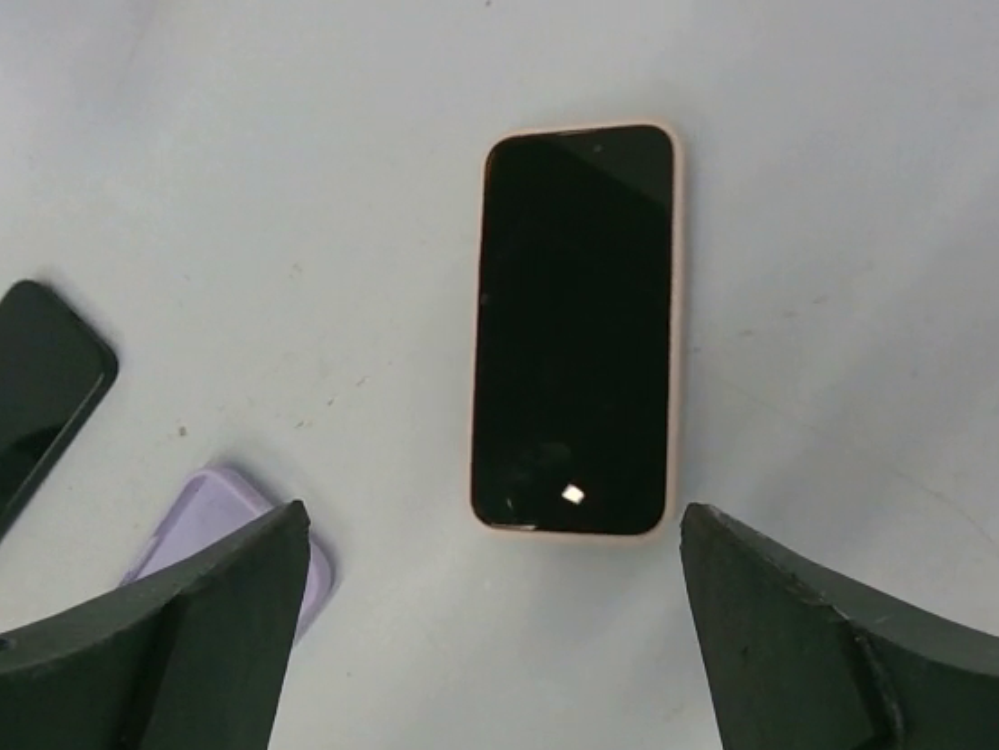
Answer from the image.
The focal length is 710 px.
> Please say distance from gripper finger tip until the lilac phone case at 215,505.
19.1 cm
